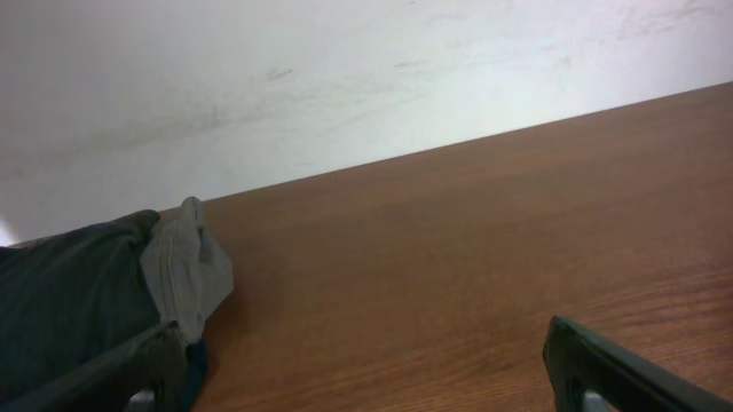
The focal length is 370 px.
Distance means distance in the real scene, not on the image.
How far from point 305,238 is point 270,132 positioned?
214 millimetres

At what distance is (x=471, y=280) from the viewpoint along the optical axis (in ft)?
1.145

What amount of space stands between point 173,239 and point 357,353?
8.05 inches

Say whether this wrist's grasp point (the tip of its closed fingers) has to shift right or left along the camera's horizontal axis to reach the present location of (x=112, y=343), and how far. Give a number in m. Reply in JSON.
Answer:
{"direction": "left", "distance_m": 0.163}

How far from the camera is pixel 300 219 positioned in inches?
20.01

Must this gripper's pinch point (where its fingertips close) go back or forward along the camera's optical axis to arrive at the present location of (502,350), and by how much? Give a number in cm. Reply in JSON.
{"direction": "forward", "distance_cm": 18.3}

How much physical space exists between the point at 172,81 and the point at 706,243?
0.660 m

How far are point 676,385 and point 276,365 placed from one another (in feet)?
0.956

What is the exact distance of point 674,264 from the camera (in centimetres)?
31.9

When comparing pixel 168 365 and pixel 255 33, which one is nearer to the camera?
pixel 168 365

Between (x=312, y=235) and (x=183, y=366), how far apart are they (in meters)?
0.372

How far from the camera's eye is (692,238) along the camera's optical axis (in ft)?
1.121

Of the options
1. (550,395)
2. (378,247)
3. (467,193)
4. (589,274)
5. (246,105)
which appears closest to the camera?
(550,395)

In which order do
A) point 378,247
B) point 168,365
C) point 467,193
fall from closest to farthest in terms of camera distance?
point 168,365 → point 378,247 → point 467,193

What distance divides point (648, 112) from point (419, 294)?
0.536m

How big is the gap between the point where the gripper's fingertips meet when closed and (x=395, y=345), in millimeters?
222

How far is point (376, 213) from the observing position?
0.487 metres

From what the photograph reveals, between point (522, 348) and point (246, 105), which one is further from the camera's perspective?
point (246, 105)

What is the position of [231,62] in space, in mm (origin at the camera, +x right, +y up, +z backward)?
(-195, 208, -533)

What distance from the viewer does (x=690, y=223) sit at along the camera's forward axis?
36.1 cm

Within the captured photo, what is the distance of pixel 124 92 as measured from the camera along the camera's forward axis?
53.3 cm

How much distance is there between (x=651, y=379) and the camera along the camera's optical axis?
0.063 m

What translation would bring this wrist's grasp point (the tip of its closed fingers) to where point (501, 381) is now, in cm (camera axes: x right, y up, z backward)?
(9.4, -8.9, -16.3)

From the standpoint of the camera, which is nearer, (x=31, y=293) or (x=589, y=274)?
(x=31, y=293)

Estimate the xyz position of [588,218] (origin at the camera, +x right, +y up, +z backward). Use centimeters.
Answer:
(23.7, -1.2, -39.7)

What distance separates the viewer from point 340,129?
60.1 centimetres

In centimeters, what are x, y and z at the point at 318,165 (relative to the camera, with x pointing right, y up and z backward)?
(-8.1, 7.0, -62.4)
